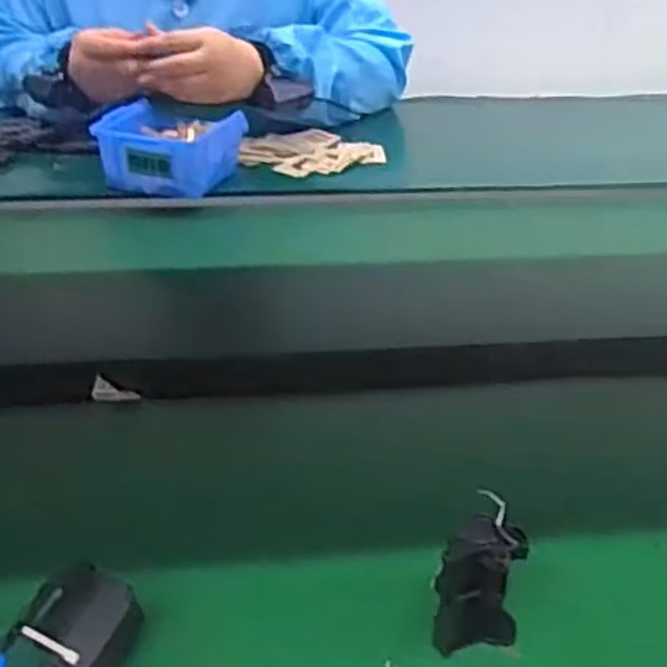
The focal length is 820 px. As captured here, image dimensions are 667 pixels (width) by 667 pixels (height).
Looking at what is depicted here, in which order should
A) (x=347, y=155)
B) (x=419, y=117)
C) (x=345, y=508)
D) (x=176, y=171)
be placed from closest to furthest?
(x=345, y=508) < (x=176, y=171) < (x=347, y=155) < (x=419, y=117)

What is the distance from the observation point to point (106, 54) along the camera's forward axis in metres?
0.95

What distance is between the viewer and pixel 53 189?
100.0 cm

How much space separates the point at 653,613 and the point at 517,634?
0.08m

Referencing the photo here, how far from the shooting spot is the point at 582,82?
8.335ft

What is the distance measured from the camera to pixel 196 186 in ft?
2.90

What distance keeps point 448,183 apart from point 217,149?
41.7 centimetres

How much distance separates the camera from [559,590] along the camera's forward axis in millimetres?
442

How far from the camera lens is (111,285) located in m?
1.06

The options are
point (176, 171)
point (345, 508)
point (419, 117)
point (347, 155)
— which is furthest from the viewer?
point (419, 117)

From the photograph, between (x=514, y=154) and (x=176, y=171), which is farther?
(x=514, y=154)

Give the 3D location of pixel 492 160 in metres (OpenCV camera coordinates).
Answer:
(0.237, -0.257, 1.220)

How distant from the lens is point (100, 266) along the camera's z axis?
103.4 cm

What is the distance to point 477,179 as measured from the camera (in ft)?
4.03

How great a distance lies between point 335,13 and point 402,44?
9.8 cm

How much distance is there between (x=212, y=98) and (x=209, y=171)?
0.300 ft

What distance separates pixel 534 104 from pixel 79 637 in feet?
3.42

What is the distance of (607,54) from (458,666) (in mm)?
2396

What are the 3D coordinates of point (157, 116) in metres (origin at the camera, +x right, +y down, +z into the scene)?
(-0.196, -0.242, 0.949)

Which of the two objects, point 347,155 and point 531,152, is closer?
point 347,155

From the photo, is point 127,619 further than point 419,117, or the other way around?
point 419,117

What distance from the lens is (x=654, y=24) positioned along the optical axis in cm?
238.9

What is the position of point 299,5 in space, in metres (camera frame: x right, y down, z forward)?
(-0.044, -0.441, 1.137)
